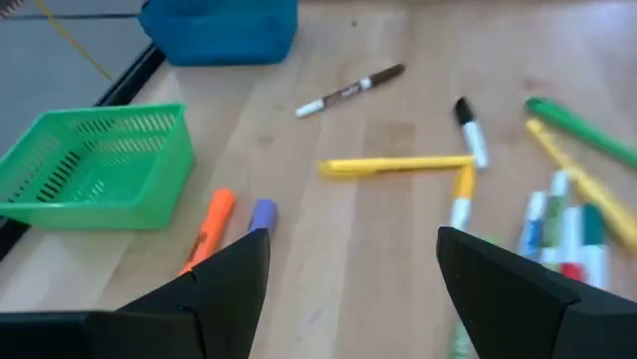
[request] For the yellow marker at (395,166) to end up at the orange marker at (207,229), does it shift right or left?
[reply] left
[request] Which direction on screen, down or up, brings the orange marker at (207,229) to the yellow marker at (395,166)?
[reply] up
